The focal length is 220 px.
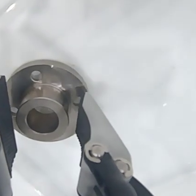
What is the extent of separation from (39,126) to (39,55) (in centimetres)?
4.4

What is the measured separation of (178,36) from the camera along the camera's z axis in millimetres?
141

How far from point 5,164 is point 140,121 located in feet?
0.328

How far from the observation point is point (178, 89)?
15.5cm

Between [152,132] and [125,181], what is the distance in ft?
0.286

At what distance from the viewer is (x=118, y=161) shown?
0.096 metres

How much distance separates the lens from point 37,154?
15.7cm

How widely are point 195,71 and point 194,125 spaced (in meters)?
0.038

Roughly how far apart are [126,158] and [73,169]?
0.080 meters

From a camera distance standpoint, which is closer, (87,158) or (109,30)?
(87,158)

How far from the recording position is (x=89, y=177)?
0.087 m

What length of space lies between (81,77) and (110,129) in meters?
0.045

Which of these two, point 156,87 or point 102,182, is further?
point 156,87

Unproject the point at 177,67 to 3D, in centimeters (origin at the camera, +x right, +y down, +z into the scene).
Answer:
(4.5, -1.8, 14.9)

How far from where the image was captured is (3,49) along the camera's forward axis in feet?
0.415

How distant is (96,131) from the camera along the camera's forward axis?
10.8cm

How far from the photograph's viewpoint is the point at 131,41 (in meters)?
0.138

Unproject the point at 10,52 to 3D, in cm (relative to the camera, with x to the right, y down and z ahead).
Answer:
(-5.2, -2.8, 12.8)

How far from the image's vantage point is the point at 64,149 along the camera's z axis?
16.0 centimetres

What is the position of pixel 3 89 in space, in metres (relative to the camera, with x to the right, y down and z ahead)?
(-0.050, -0.005, 0.114)

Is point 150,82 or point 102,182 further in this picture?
point 150,82
